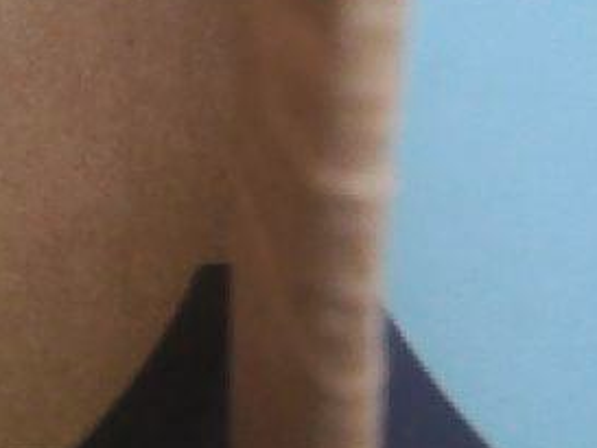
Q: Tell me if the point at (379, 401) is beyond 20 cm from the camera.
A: no
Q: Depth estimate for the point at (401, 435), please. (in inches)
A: I'd estimate 3.5 in.
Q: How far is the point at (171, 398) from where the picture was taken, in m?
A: The camera is 0.092 m from the point at (171, 398).
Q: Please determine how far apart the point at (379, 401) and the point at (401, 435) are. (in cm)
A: Best guess: 0.5 cm.
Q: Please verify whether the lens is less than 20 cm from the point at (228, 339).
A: yes
